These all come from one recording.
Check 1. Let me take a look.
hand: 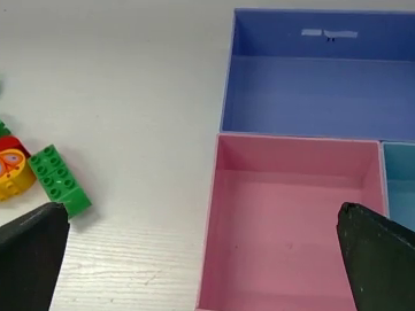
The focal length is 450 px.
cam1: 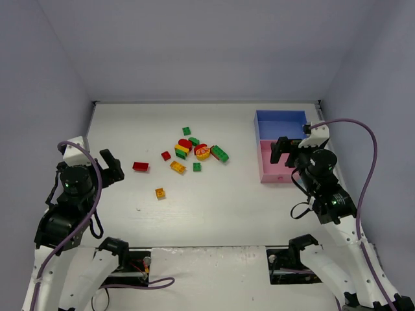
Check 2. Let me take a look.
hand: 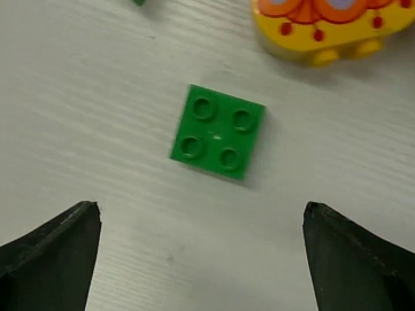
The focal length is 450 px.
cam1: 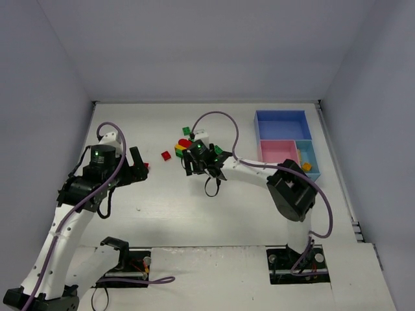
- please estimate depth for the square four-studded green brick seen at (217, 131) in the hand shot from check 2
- around 7.0 inches
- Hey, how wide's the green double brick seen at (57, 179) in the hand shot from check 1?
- around 1.2 inches
